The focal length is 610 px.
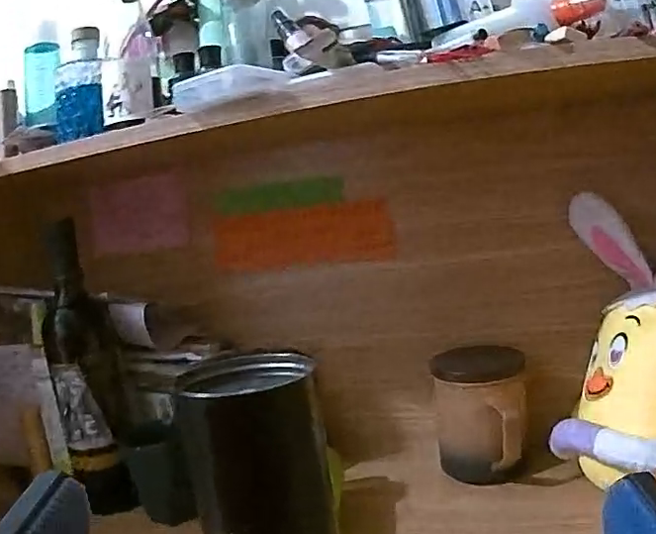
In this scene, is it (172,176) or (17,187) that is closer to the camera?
(17,187)

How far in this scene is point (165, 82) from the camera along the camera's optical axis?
52.7cm

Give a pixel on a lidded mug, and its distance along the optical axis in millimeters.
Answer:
(478, 412), 530 millimeters

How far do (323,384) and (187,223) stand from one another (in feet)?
0.809

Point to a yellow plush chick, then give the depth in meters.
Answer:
(654, 403), 0.416 meters

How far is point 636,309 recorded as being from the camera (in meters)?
0.466

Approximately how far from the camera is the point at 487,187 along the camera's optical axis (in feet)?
1.952

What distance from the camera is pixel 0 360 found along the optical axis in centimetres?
61.5

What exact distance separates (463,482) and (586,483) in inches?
4.79

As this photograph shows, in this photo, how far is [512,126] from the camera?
0.578 metres

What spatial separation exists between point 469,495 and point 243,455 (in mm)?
372

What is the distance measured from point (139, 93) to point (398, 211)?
0.286 meters

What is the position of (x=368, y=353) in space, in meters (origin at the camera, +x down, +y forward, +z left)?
(0.094, 0.659, -0.044)

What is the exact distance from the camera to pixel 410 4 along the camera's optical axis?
551 millimetres

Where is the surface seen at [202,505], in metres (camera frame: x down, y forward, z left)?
(0.105, 0.251, 0.056)

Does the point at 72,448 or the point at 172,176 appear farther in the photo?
the point at 172,176

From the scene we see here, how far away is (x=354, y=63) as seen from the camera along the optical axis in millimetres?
419

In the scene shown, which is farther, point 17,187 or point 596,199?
point 17,187

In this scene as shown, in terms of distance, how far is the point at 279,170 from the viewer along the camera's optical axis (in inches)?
26.14
